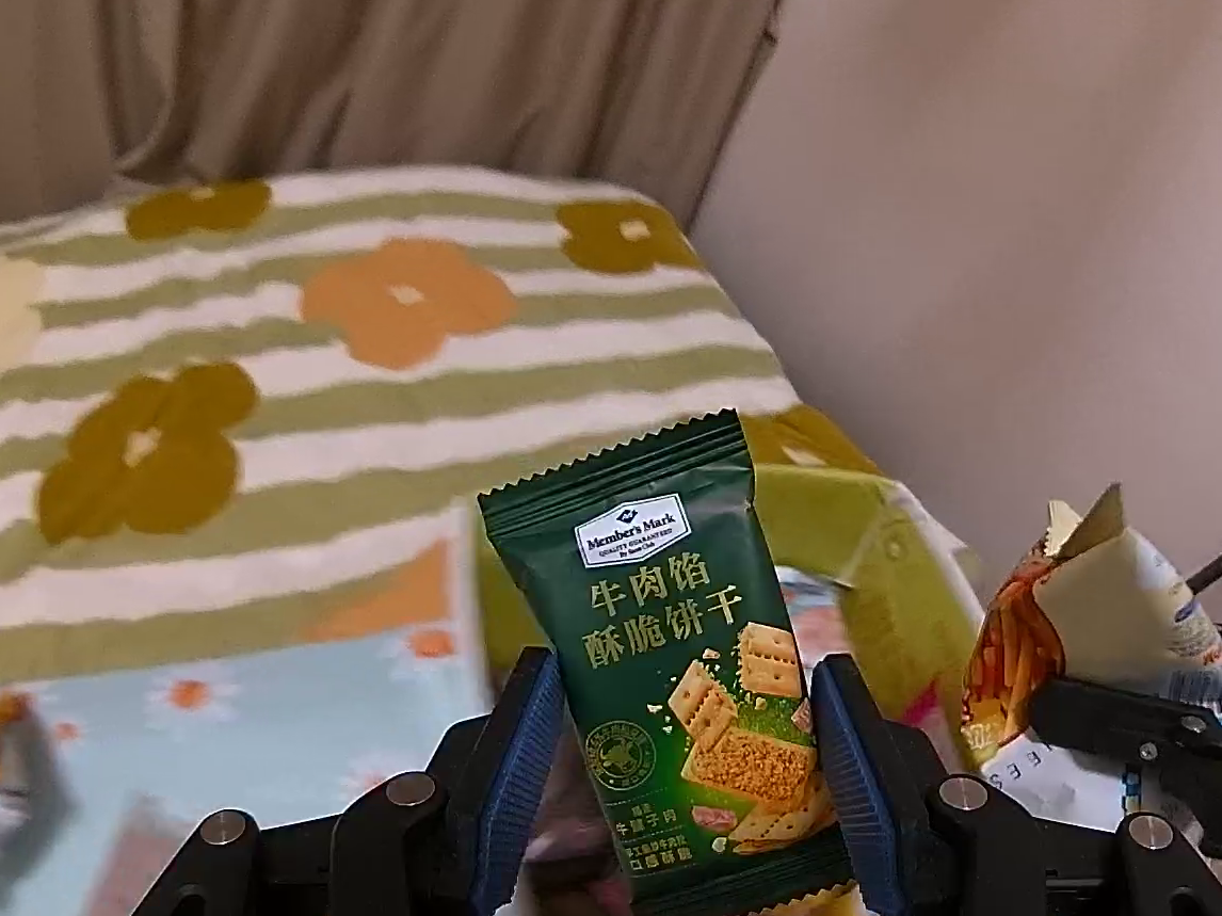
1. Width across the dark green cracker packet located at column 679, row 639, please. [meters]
Approximately 0.044 m
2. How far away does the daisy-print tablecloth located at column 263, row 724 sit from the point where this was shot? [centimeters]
Approximately 28.4 cm
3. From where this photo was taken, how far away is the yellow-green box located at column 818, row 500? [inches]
Approximately 14.1 in
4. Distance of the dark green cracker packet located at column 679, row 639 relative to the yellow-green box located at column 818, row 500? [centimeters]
Approximately 25.1 cm
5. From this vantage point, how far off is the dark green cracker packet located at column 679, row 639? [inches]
Approximately 4.6 in
